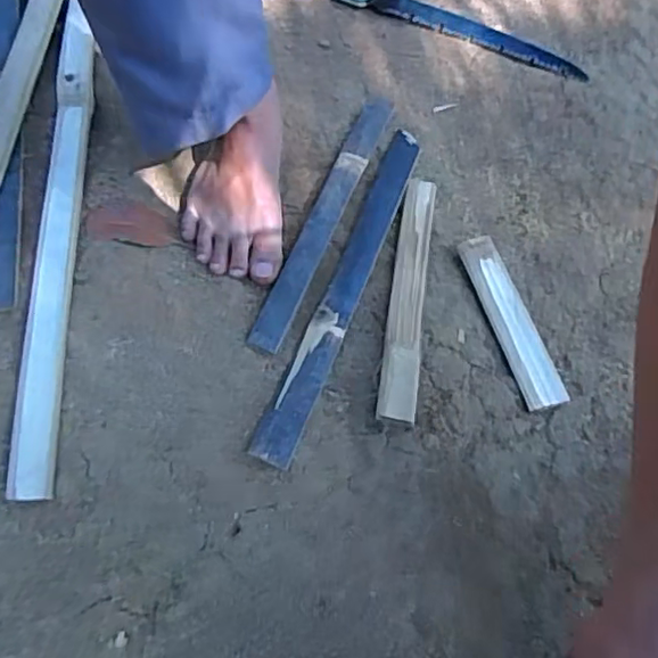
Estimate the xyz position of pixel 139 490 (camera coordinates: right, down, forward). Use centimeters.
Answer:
(-16.1, 13.7, 57.6)

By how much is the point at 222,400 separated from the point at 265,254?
0.512ft

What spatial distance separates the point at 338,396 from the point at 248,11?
0.346 m

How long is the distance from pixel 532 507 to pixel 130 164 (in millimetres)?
534

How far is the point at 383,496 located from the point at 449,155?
40.7 centimetres

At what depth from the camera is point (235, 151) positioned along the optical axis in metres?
0.684

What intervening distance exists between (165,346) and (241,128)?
231 mm

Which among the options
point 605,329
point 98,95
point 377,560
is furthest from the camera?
point 98,95

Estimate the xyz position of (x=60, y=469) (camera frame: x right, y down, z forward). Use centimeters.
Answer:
(-22.7, 11.9, 57.4)

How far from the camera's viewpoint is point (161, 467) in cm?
58.6

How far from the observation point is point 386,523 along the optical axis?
577mm

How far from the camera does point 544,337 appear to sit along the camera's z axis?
2.177ft

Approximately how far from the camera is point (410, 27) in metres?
0.869

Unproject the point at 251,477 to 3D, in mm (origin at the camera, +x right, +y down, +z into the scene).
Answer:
(-67, 128, 585)

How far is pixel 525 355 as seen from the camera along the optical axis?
0.642 m

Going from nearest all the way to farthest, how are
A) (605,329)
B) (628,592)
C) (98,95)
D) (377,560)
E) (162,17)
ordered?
(628,592), (162,17), (377,560), (605,329), (98,95)

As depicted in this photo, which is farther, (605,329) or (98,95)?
(98,95)

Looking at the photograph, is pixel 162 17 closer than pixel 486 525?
Yes

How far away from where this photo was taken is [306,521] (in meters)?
0.568

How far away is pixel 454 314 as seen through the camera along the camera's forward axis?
668mm

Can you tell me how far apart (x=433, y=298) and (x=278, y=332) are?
160mm

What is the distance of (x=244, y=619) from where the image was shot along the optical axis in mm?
531
